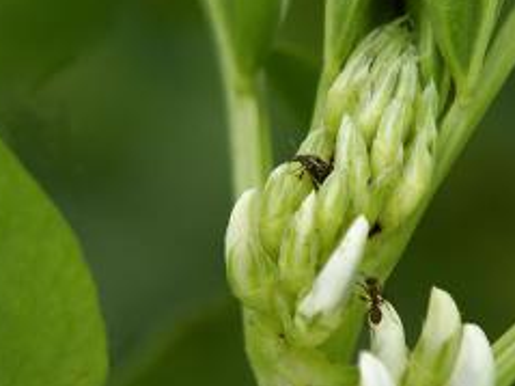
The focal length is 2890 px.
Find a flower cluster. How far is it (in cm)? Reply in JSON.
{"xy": [339, 190], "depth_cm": 30.4}
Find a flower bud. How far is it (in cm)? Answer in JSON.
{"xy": [332, 287], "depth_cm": 30.0}
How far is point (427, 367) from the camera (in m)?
0.306
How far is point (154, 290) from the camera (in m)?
0.476
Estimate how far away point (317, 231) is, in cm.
30.4
